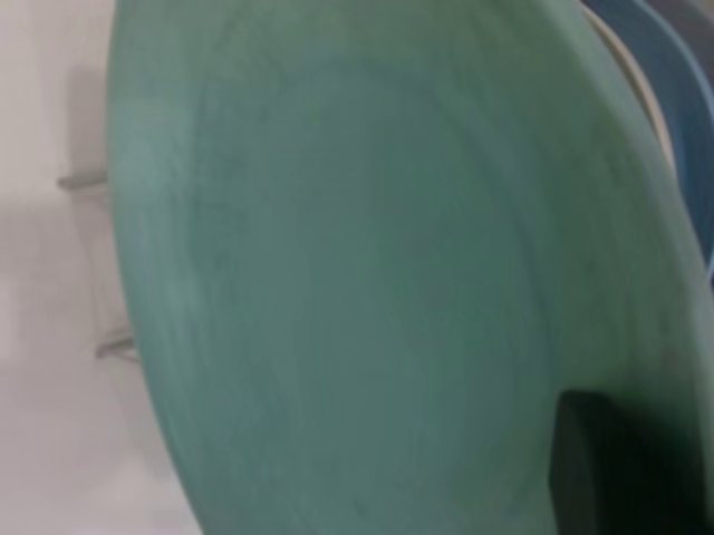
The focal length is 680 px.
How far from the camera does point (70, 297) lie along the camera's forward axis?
349 mm

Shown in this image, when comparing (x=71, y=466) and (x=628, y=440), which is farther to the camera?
(x=71, y=466)

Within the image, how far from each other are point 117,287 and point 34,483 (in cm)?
10.7

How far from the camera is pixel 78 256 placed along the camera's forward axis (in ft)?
1.146

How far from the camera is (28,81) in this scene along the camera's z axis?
33.1 centimetres

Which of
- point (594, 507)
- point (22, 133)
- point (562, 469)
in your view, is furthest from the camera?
point (22, 133)

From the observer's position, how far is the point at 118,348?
363 mm

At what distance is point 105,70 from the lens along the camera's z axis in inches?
13.72

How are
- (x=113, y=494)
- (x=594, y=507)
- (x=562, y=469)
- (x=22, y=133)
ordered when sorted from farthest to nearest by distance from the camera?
1. (x=113, y=494)
2. (x=22, y=133)
3. (x=562, y=469)
4. (x=594, y=507)

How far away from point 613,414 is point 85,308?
30.0 centimetres

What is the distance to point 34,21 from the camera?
13.01 inches

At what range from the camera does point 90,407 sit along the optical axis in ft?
1.176

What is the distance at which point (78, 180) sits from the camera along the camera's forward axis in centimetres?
34.6

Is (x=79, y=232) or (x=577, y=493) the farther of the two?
(x=79, y=232)

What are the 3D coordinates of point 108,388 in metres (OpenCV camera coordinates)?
(-0.129, 0.061, 0.363)

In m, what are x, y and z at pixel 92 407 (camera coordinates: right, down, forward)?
(-0.136, 0.071, 0.359)

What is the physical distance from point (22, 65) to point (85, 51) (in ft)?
0.100

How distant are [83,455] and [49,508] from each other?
3.0cm

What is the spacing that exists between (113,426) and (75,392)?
0.028m

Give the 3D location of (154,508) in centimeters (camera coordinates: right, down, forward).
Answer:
(-10.9, 13.1, 38.1)

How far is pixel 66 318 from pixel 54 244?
38 millimetres

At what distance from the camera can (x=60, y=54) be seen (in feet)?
1.108

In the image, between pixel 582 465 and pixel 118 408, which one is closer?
pixel 582 465
